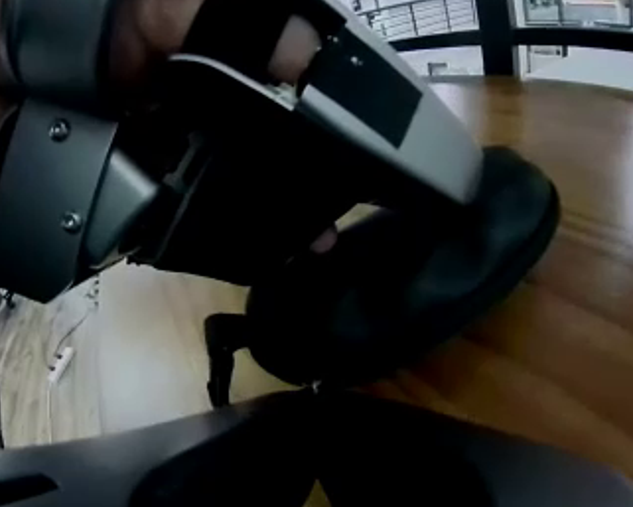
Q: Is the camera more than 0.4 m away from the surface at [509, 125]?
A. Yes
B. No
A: B
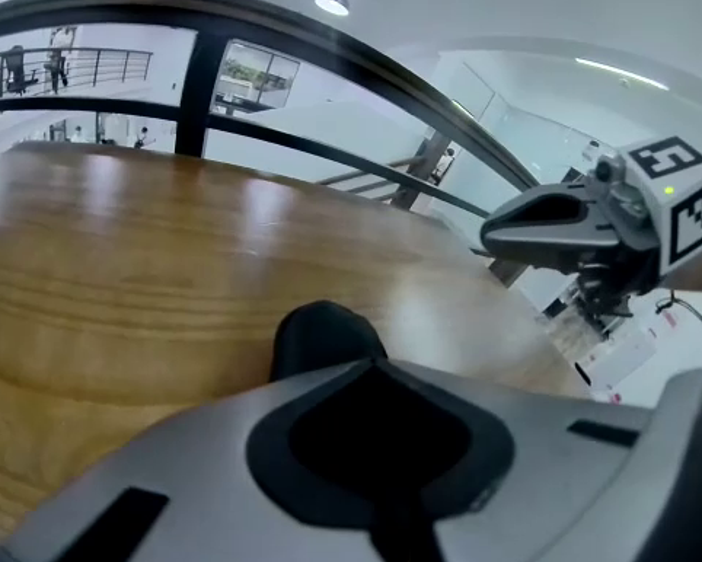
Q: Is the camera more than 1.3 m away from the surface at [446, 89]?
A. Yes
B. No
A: A
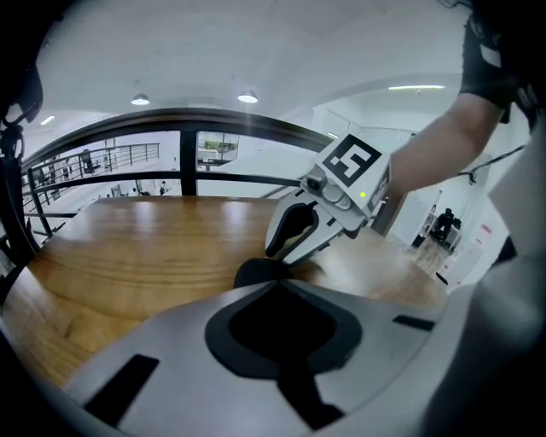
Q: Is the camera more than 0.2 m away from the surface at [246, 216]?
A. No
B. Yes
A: B
